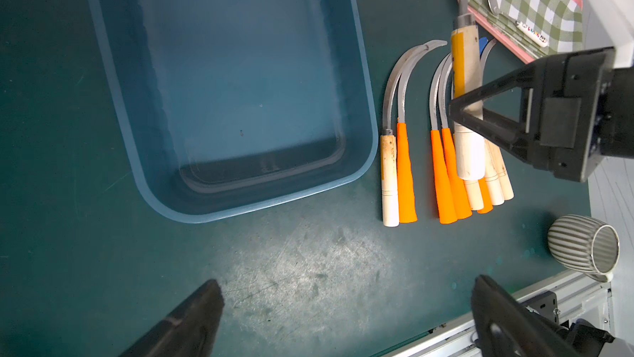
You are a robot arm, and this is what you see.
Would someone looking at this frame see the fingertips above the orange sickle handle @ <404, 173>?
No.
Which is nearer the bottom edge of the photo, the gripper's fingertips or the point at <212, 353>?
The point at <212, 353>.
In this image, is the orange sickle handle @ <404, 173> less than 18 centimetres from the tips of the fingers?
No.
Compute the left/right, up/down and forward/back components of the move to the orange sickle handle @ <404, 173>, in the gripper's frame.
Right by 10.0 centimetres, down by 9.1 centimetres, forward by 26.0 centimetres.
